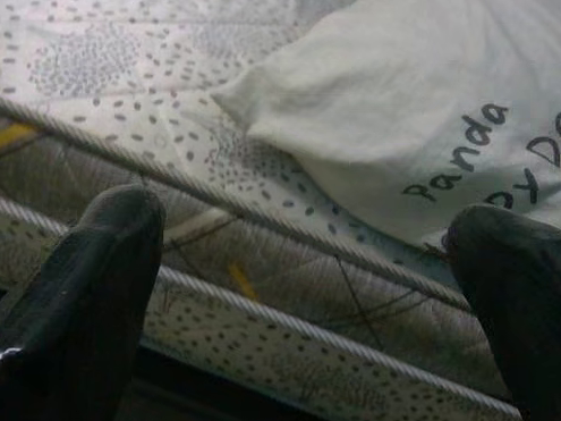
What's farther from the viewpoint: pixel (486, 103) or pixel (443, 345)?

pixel (443, 345)

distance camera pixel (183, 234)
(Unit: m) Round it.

0.33

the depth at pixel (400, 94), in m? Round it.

0.30

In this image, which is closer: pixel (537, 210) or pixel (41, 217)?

pixel (537, 210)

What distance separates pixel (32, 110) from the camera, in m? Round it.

0.32

